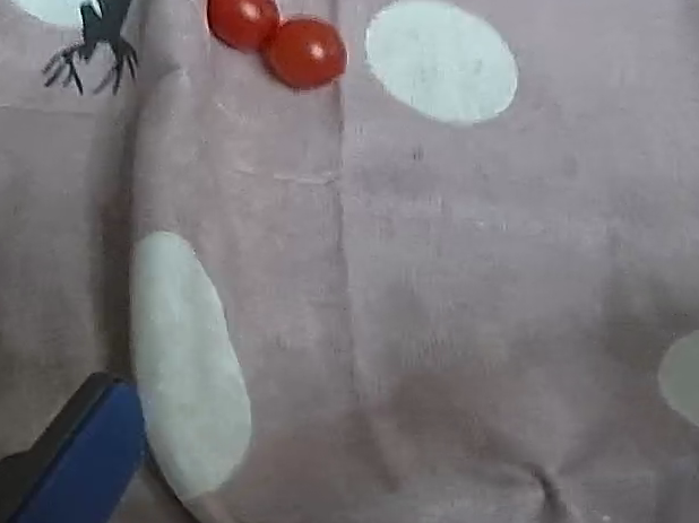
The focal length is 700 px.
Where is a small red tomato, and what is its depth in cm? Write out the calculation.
Position in the image: (308, 54)
Edges: (271, 70), (340, 35)
Apparent span = sqrt((340 - 271)**2 + (70 - 35)**2) = 77 px
Physical span ~ 2.8 cm
Distance = focal length * physical span / apparent span = 700 * 2.8 / 77 = 25.5 cm
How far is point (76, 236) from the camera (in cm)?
19.1
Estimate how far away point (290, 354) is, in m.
0.195
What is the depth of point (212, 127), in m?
0.202
